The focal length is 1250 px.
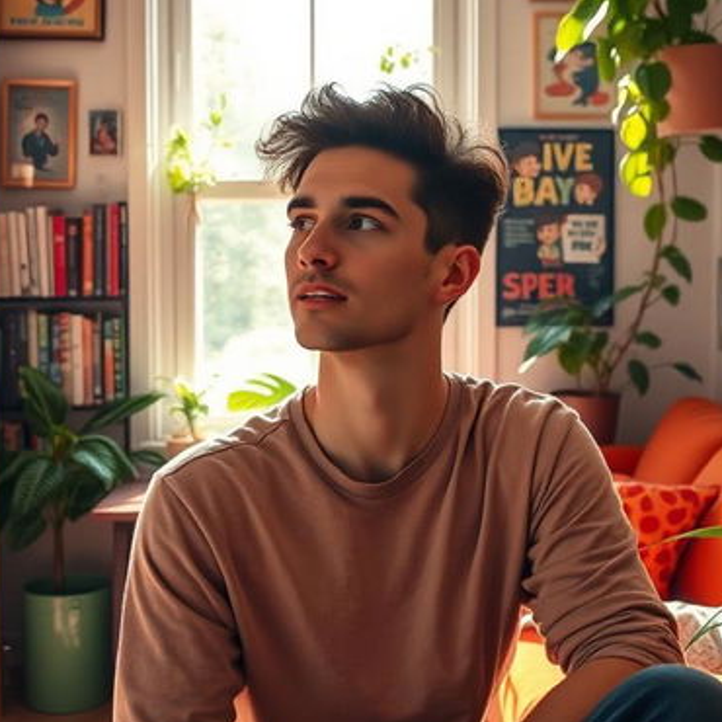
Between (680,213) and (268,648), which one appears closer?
(268,648)

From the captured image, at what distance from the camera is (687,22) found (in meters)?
3.38

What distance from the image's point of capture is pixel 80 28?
3.92 meters

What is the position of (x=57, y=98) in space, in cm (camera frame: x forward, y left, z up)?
(394, 96, 83)

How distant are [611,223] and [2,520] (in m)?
2.12

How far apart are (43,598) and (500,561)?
8.03 feet

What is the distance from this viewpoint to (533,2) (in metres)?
3.95

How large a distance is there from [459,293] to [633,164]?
196 centimetres

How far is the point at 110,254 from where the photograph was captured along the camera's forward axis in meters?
3.95

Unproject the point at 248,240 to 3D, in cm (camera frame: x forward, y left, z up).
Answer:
(414, 37, 40)

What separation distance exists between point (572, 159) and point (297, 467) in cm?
265

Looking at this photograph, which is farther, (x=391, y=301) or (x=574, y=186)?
(x=574, y=186)

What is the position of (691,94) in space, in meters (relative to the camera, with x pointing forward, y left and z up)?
(3.38, -0.91, 0.73)

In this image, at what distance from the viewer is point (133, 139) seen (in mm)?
3951

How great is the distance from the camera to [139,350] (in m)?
4.00

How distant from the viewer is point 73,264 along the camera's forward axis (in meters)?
3.94

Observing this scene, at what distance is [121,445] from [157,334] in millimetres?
390

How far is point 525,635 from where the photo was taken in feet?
9.73

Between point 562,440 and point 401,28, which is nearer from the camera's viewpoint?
point 562,440

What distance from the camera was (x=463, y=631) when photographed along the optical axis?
154 cm

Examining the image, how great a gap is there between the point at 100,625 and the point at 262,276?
47.8 inches
